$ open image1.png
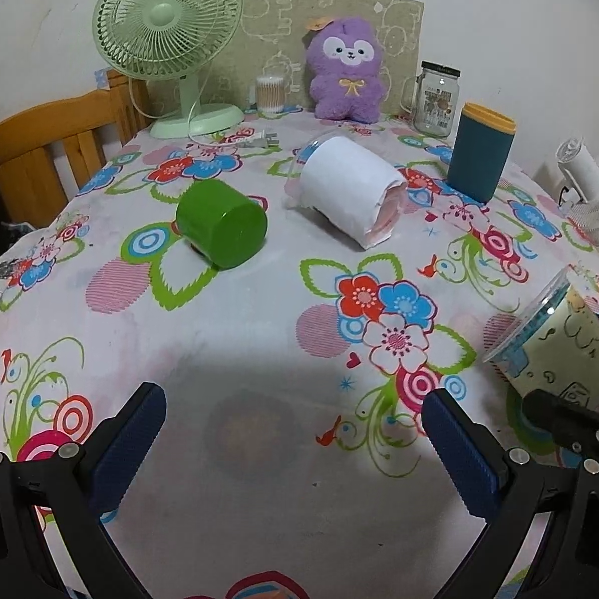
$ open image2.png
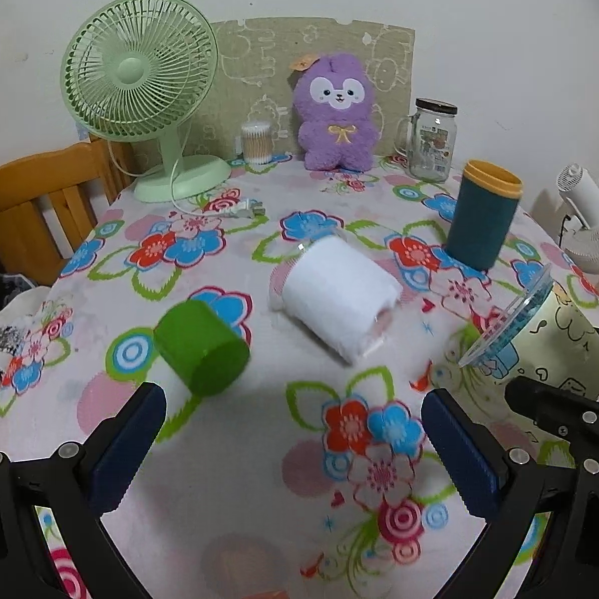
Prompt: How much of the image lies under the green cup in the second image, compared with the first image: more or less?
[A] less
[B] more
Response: A

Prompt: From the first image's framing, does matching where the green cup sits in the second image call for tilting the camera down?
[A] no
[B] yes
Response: A

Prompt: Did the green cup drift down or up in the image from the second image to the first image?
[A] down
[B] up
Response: B

